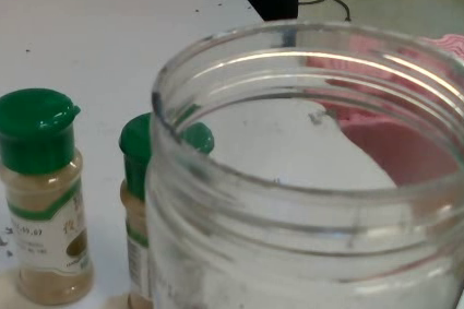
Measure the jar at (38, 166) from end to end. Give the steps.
Real size ~ 10.7 cm
Edges: (32, 88), (50, 304)
Size in the image = sqrt((50 - 32)**2 + (304 - 88)**2) = 217 px
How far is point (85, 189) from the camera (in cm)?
40.8
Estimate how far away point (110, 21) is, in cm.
60.2
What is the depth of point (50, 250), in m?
0.310
